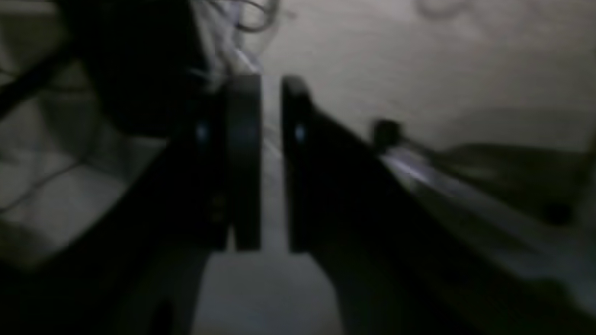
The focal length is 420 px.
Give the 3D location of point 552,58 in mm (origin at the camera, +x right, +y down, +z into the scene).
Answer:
(118, -52, 202)

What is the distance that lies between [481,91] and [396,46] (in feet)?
0.160

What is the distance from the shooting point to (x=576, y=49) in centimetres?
19.9

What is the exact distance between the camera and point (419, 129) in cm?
22.6

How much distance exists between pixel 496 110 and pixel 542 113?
22 millimetres

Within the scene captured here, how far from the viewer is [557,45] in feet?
0.650

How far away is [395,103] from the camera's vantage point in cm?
21.8

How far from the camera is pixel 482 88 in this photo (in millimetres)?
212

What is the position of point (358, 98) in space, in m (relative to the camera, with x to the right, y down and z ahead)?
(0.031, -0.036, 0.218)

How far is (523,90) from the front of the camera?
21.2 cm

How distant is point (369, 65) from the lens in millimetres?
208

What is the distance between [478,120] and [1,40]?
0.863 ft

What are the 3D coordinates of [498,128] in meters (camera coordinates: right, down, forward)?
(0.102, -0.021, 0.224)

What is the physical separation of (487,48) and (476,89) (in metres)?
0.021

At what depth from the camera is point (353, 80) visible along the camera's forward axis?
0.698ft

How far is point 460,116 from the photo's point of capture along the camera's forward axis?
22.0 centimetres

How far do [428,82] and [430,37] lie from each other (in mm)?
23
